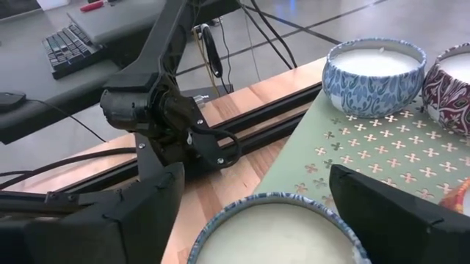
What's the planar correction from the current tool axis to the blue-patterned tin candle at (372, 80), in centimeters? right 7.0 centimeters; up 3.6 centimeters
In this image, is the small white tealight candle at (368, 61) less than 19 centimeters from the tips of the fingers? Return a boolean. true
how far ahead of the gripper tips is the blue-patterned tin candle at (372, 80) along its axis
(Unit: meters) about 0.046 meters
